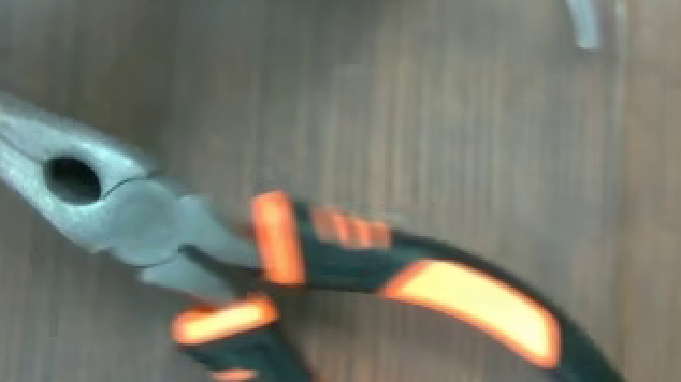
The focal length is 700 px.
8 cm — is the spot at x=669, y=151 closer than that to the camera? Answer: No
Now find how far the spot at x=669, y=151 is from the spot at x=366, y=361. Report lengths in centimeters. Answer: 9.1 cm
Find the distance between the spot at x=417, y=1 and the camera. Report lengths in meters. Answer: 0.160 m
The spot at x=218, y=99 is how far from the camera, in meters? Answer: 0.152 m
